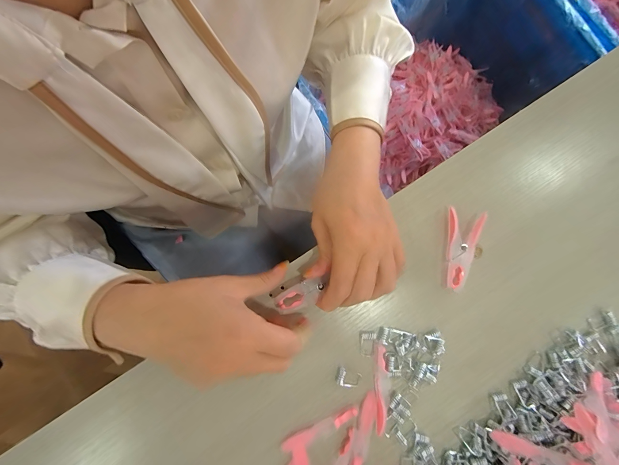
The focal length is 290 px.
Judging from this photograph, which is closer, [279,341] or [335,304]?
[279,341]

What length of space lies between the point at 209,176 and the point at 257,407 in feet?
0.750

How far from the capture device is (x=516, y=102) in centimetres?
85.6

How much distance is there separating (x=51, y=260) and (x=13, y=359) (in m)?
1.036

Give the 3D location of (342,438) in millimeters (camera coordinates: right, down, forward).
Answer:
(31, 195, 274)

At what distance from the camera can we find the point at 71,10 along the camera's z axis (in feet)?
0.483

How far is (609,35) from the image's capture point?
2.203 feet

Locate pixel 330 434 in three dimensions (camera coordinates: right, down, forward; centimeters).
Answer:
(2.0, 19.0, 27.2)

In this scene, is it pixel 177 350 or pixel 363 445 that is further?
pixel 363 445

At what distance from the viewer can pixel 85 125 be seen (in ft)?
0.592

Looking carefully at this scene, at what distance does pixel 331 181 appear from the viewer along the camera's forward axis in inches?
10.01

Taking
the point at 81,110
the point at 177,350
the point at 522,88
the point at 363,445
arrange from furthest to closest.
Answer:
the point at 522,88 → the point at 363,445 → the point at 177,350 → the point at 81,110

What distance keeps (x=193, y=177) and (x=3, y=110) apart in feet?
0.405

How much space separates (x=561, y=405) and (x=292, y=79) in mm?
389

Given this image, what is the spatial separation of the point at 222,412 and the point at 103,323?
0.479 feet

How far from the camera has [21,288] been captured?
8.96 inches

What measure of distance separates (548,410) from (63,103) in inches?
17.70

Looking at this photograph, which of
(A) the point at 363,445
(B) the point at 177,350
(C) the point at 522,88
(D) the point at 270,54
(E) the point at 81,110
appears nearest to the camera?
(E) the point at 81,110

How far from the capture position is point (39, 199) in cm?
21.6

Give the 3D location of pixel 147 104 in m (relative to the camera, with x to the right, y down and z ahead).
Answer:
(-0.112, -0.088, 0.200)

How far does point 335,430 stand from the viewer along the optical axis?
0.892 feet

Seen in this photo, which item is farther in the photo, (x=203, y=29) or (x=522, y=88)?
(x=522, y=88)

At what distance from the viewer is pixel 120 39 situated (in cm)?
15.7
